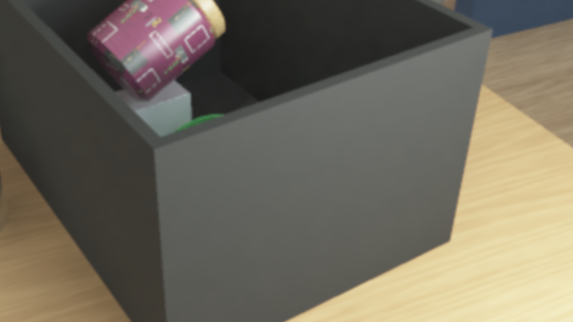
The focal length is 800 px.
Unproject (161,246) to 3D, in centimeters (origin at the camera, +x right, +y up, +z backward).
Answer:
(-8.6, -5.9, -54.5)

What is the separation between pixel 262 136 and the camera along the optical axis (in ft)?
1.81

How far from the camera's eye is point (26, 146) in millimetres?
790

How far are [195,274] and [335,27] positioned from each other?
1.050 ft

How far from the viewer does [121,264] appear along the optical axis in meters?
0.64

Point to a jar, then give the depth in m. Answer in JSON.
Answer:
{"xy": [156, 33], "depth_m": 0.729}

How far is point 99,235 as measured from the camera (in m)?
0.67

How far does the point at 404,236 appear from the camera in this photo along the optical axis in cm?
72.2

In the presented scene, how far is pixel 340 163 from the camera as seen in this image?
2.022 feet

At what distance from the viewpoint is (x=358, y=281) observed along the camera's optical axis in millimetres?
715

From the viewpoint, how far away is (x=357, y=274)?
708 millimetres

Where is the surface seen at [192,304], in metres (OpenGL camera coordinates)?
(-0.070, -0.107, -0.596)
